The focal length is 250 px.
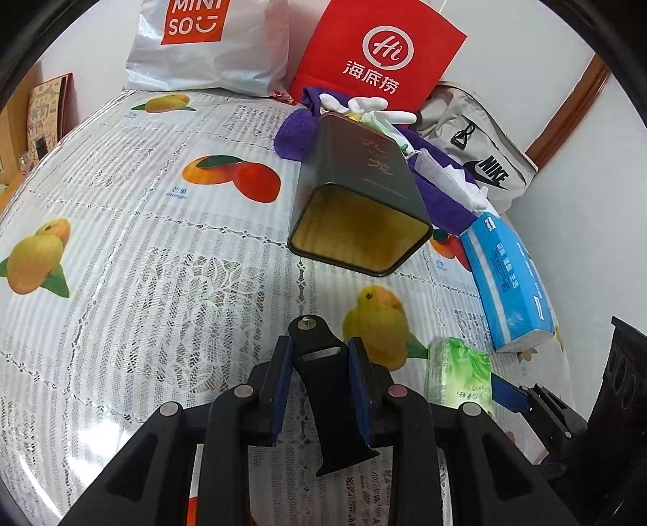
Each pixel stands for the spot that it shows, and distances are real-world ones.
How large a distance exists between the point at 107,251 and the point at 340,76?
15.72 inches

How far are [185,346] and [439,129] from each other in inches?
20.29

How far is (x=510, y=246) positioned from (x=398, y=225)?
0.610 feet

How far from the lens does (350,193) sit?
122 millimetres

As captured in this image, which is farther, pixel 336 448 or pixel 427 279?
pixel 427 279

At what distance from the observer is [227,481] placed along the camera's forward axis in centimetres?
4.1

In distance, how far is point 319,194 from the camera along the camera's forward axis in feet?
0.407

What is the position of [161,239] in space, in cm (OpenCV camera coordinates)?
(-9.7, -2.5, 12.9)

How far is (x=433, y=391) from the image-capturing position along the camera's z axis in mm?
139

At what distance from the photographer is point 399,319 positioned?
171 mm

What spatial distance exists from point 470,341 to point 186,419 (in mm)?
224

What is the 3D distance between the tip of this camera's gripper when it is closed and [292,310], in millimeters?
26

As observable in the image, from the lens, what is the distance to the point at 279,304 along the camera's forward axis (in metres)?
0.141

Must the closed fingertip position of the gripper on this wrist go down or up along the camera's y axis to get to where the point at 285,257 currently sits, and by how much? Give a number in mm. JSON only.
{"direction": "up", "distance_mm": 50}

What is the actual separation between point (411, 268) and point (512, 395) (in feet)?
0.467

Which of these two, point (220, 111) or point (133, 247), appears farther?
point (220, 111)

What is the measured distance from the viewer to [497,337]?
0.661 feet

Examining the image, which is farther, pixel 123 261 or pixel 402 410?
pixel 123 261

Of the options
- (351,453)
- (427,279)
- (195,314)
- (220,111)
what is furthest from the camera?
(220,111)

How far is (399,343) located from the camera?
0.160 m

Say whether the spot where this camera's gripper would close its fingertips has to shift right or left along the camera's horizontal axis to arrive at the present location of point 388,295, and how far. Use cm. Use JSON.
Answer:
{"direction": "right", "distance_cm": 5.1}

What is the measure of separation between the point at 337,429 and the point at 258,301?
80 millimetres

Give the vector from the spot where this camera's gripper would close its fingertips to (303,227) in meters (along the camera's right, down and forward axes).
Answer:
(-0.009, -0.067, 0.015)

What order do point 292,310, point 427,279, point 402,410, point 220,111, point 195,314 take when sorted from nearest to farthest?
point 402,410 < point 195,314 < point 292,310 < point 427,279 < point 220,111

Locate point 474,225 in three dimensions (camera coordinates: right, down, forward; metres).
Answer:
(0.192, -0.069, 0.259)

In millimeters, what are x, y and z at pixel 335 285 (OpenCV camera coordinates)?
(11, 3, 165)

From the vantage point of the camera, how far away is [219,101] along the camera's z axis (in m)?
0.245
